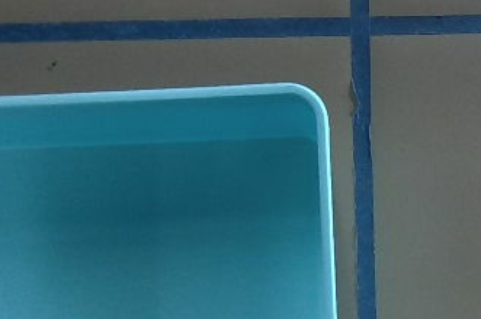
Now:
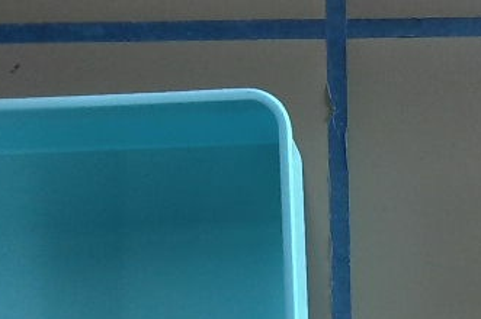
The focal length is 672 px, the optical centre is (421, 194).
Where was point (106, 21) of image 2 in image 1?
[140, 19]
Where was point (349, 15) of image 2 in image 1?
[372, 13]
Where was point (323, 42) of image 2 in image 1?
[347, 39]
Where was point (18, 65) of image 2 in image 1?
[55, 63]
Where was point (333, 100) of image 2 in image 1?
[358, 95]
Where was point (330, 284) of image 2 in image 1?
[356, 272]
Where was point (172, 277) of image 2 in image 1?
[204, 266]
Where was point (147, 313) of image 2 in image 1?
[181, 300]
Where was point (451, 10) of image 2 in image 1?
[470, 8]
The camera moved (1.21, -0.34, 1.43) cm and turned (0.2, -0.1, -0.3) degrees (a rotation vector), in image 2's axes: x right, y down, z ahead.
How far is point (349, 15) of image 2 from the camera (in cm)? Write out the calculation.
Same point in image 1: (372, 13)
Lens distortion: small
With the camera's turn undone = (372, 13) rotated by (-0.2, 0.1, 0.3) degrees = (374, 15)
Disparity in x = 374 - 349 = 25 px
Pixels from centre = 374 - 421 = -47 px
Depth = (focal length × move right - pixels from centre × move ahead) / disparity = (672 × 1.21 - (-47) × 1.43) / 25 = (813.12 - (-67.21)) / 25 = 880.33 / 25 = 35.2 cm
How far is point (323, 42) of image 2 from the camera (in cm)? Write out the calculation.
Same point in image 1: (347, 39)
Lens distortion: small
With the camera's turn undone = (347, 39) rotated by (-0.2, 0.1, 0.3) degrees = (349, 41)
Disparity in x = 349 - 323 = 26 px
Pixels from centre = 349 - 421 = -72 px
Depth = (focal length × move right - pixels from centre × move ahead) / disparity = (672 × 1.21 - (-72) × 1.43) / 26 = (813.12 - (-102.96)) / 26 = 916.08 / 26 = 35.2 cm
